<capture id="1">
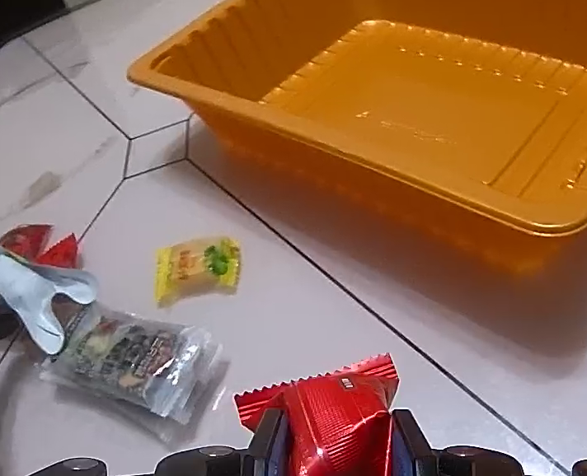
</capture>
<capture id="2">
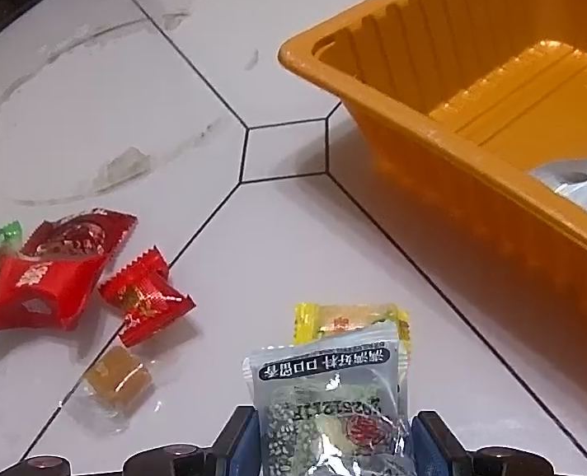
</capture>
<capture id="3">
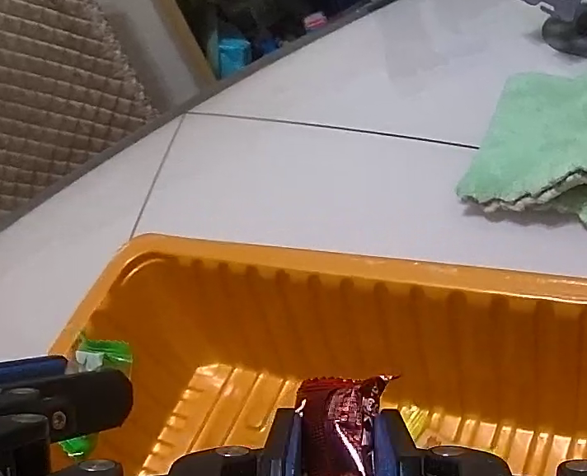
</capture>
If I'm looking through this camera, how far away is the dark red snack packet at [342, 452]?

The distance between the camera and the dark red snack packet at [342, 452] comes out to 0.132 meters.

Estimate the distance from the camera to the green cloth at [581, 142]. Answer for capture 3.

The green cloth at [581, 142] lies at roughly 0.287 meters from the camera.

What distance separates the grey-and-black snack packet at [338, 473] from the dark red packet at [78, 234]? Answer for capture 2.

Measured point to point, the grey-and-black snack packet at [338, 473] and the dark red packet at [78, 234] are 0.210 meters apart.

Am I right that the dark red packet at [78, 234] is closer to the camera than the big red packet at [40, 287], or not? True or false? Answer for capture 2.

false

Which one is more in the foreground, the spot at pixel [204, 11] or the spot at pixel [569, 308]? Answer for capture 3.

Between the spot at pixel [204, 11] and the spot at pixel [569, 308], the one closer to the camera is the spot at pixel [569, 308].

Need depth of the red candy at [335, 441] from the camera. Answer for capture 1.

The red candy at [335, 441] appears at a camera distance of 0.119 meters.

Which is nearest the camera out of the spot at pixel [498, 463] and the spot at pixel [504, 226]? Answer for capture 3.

Of the spot at pixel [498, 463] and the spot at pixel [504, 226], nearest the camera position is the spot at pixel [498, 463].

